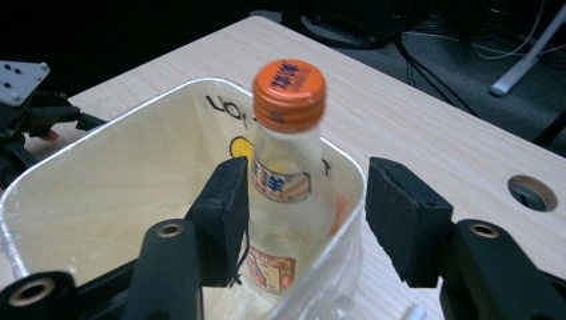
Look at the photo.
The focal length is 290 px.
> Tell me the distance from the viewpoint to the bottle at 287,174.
13.0 cm
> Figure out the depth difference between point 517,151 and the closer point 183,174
10.3 cm
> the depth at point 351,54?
159.6 cm
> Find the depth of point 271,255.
16.6 cm
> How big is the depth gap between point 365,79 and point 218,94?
23.1 cm
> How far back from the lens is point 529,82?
144.1 cm
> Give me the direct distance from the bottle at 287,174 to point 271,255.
6.0 cm
